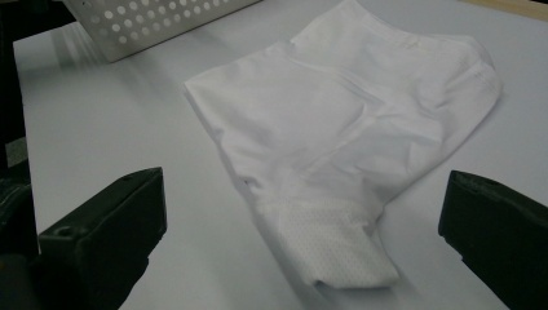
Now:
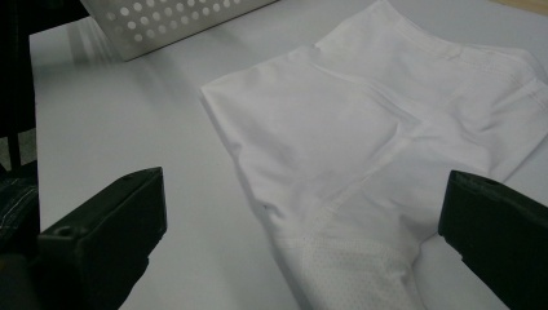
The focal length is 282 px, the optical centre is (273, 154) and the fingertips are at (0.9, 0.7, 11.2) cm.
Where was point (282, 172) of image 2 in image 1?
[261, 151]
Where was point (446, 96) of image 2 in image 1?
[406, 79]
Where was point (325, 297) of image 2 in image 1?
[298, 249]
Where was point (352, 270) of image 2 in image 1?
[321, 224]
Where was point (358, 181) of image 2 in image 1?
[328, 154]
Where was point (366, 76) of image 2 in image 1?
[336, 66]
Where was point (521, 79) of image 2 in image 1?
[468, 61]
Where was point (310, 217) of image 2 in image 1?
[285, 185]
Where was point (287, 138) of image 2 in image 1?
[265, 122]
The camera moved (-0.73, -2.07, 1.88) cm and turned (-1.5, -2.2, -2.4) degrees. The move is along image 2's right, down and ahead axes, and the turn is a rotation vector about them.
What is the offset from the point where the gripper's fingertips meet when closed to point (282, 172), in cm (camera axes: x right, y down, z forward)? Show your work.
In image 1: (261, 151)
Lens distortion: small
With the camera's turn undone = (261, 151) rotated by (1.5, 2.2, 2.4) degrees = (272, 143)
Shift in y = 143 - 172 = -29 px
Pixels from centre = 143 - 154 = -11 px
Depth = (focal length × move down - pixels from centre × move ahead) / shift = (282 × (-2.07) - (-11) × 1.88) / (-29) = (-583.74 - (-20.68)) / (-29) = -563.06 / (-29) = 19.4 cm
Right of the camera = (x - centre x) × depth / focal length = (282 - 273) × 19.4 / 282 = 0.6 cm
Down from the camera = (y - centre y) × depth / focal length = (172 - 154) × 19.4 / 282 = 1.2 cm
From the fingertips = (right, down, depth) - fingertips = (0.6, 1.2, 19.4) - (0.9, 0.7, 11.2) = (-0.3, 0.5, 8.2) cm
If I closed now, would that point be between the fingertips? no
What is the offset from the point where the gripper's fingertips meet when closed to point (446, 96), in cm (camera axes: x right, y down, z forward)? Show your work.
In image 1: (406, 79)
Lens distortion: small
With the camera's turn undone = (406, 79) rotated by (1.5, 2.2, 2.4) degrees = (424, 76)
Shift in x = 424 - 446 = -22 px
Pixels from centre = 424 - 273 = 151 px
Depth = (focal length × move right - pixels from centre × move ahead) / shift = (282 × (-0.73) - 151 × 1.88) / (-22) = (-205.86 - 283.88) / (-22) = -489.74 / (-22) = 22.3 cm
Right of the camera ≈ 13.8 cm
Down from the camera ≈ -4.7 cm
From the fingertips = (right, down, depth) - fingertips = (13.8, -4.7, 22.3) - (0.9, 0.7, 11.2) = (12.9, -5.4, 11.1) cm
If I closed now, would that point be between the fingertips? no
